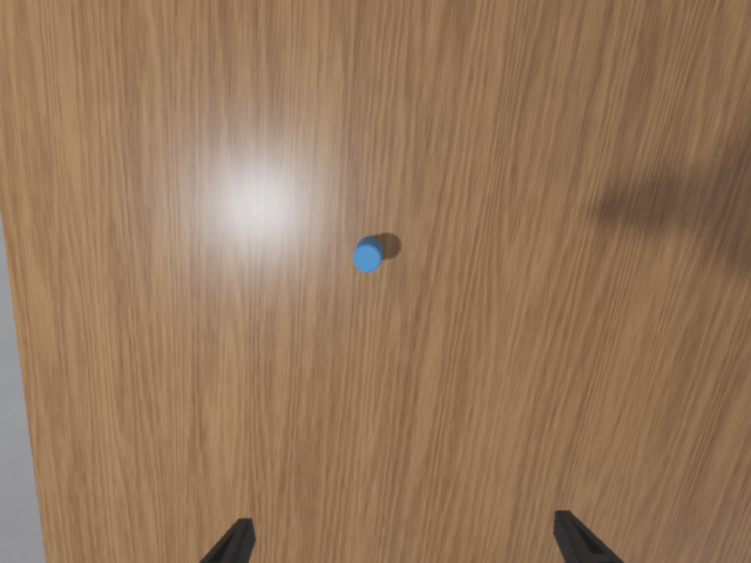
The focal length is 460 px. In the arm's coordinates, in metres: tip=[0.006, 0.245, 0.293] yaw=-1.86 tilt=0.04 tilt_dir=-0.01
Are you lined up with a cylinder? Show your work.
Cylinder: pixel (367, 255)
Spot straight below the gripper: (394, 248)
Error right in the image: about -0.021 m
Error up in the image: about 0.003 m
Image right, in the arm's axes = (cos(yaw), sin(yaw)) = (cos(-1.86), sin(-1.86)) = (-0.285, -0.958)
Image up, in the arm's axes = (-sin(yaw), cos(yaw)) = (0.958, -0.285)
Move = error right * image right + error up * image up = -0.021 * (-0.285, -0.958) + 0.003 * (0.958, -0.285) = (0.009, 0.019) m
Goal = tip + move = (0.006, 0.245) + (0.009, 0.019) = (0.015, 0.264) m
Distance to move = sqrt(0.009^2 + 0.019^2) = 0.021 m
Lined up (within 0.02 m)? 0.021 >= 0.02, so no
